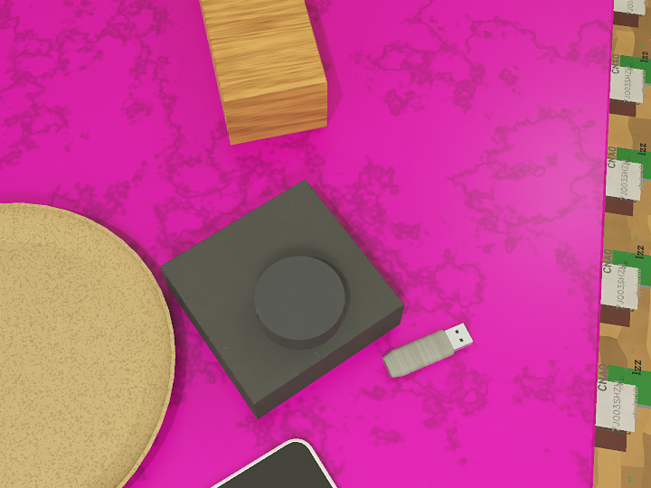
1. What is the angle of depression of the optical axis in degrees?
~64 degrees
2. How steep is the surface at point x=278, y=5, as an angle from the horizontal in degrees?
~0 degrees
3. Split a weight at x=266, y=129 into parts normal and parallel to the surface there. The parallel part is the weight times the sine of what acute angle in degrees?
~90 degrees
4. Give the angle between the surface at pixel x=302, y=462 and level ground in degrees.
~0 degrees
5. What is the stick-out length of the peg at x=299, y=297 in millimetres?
~15 millimeters
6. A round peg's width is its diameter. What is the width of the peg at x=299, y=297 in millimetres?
~47 millimeters
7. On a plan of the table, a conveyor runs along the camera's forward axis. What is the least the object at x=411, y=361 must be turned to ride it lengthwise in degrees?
~66 degrees
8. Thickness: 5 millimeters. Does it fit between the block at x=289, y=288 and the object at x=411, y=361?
yep
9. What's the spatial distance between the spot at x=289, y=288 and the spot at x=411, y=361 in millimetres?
~80 millimeters
